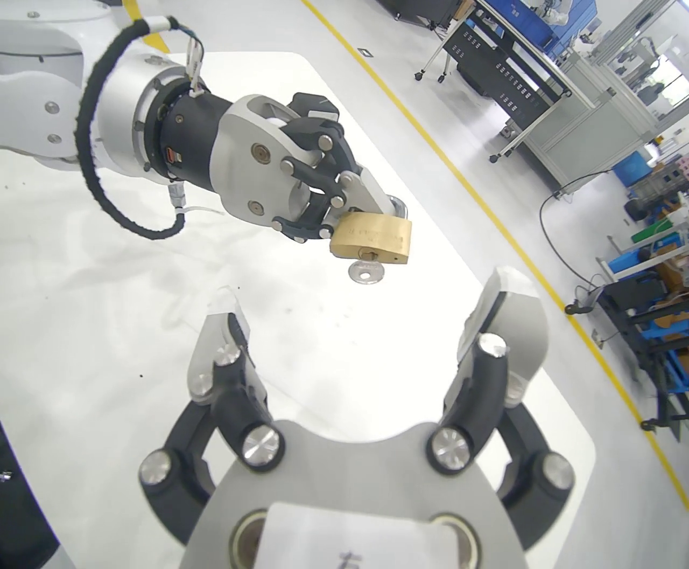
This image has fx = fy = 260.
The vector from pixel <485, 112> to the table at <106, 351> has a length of 12.2 ft.
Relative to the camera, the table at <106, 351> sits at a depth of 0.8 ft.
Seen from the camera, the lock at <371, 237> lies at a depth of 0.5 ft.
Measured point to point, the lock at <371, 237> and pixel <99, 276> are 1.0 ft apart.
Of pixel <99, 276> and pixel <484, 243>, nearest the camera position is pixel <99, 276>.
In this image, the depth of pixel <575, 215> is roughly 8.7 ft.
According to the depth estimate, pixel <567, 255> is 7.2 ft from the camera.
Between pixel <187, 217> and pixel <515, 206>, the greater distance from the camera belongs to pixel <515, 206>.
